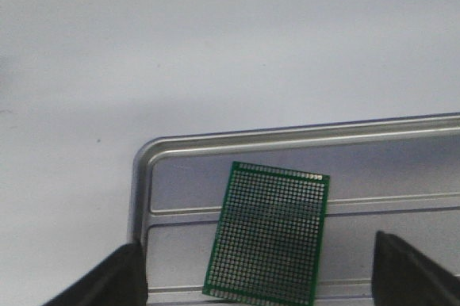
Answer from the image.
Hooking the tray at column 159, row 158 and towing it leftward across the picture would take it which way, away from the centre or toward the centre? away from the centre
In a selfie-style mirrored version of this photo, is the tray at column 159, row 158 on the right side? yes
